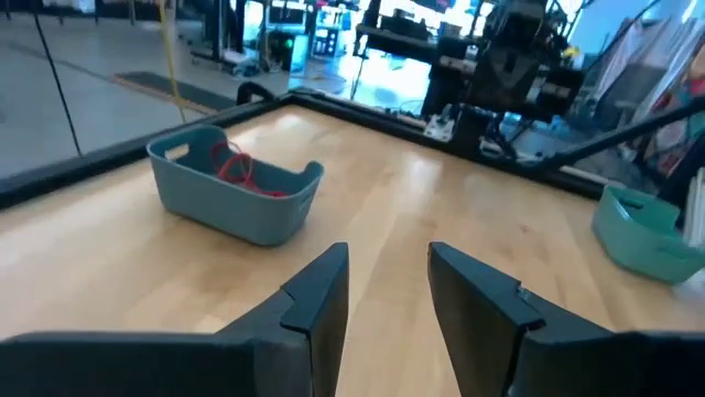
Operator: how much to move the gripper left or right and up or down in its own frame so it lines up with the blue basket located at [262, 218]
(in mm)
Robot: 91 mm to the left; 64 mm down.
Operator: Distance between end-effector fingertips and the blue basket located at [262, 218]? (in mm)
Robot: 219 mm.
